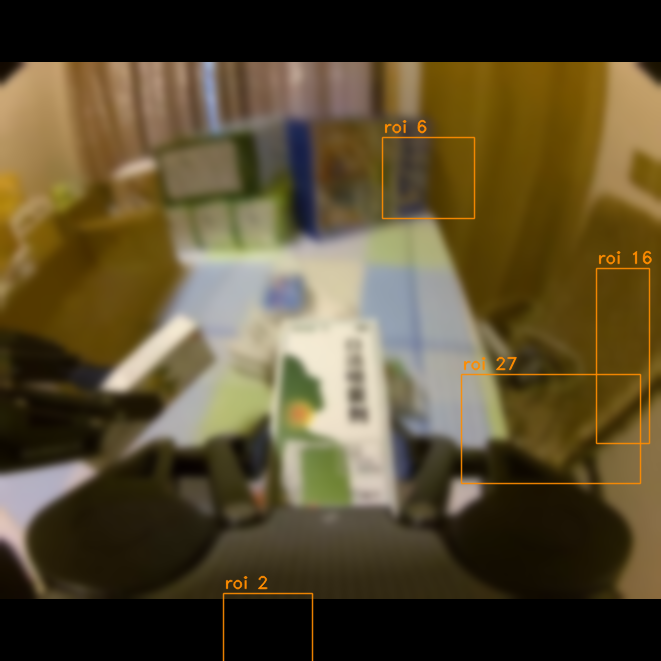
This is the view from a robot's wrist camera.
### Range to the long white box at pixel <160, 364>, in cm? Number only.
17.8

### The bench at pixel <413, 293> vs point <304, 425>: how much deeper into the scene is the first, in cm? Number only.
30.7

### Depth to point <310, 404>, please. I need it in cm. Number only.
13.0

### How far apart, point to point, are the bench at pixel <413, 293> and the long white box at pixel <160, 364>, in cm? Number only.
35.3

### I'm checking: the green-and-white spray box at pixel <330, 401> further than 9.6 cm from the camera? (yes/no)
Yes

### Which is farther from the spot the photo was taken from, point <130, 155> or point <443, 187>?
point <130, 155>

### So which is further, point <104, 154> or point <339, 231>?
point <104, 154>

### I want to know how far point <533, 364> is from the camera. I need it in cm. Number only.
69.8

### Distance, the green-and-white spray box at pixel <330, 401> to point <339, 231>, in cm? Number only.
47.7

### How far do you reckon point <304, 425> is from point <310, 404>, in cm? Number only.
1.0

